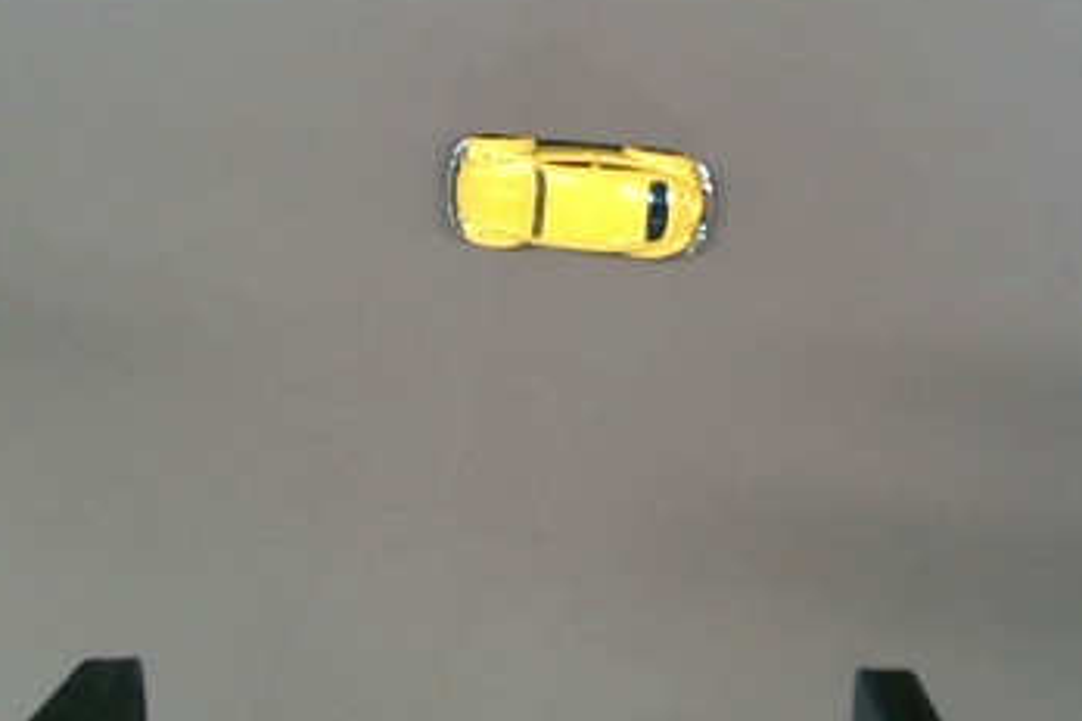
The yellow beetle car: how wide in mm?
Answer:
From the image, the width of the yellow beetle car is estimated at 45 millimeters.
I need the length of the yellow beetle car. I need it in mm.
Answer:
The maximum extent of the yellow beetle car is roughly 111 millimeters.
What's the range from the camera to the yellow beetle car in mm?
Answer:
The yellow beetle car appears at a camera distance of 503 millimeters.
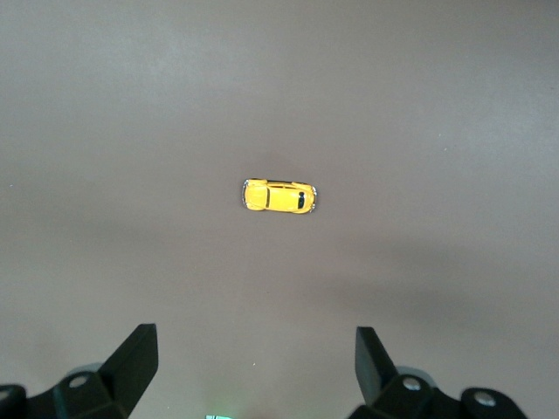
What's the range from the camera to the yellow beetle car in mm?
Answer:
The yellow beetle car appears at a camera distance of 499 millimeters.
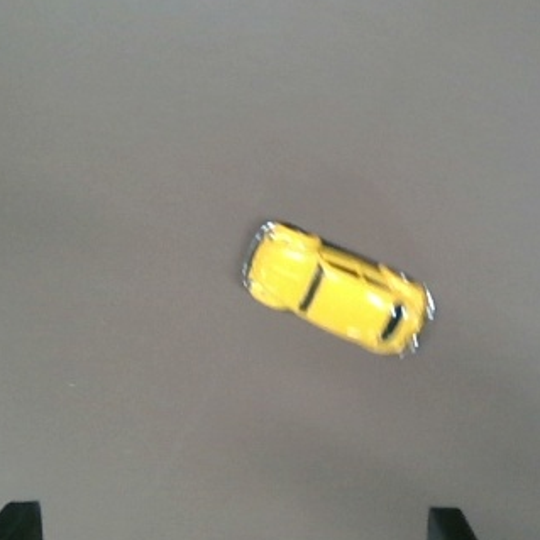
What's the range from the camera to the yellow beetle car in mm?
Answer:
The yellow beetle car appears at a camera distance of 362 millimeters.
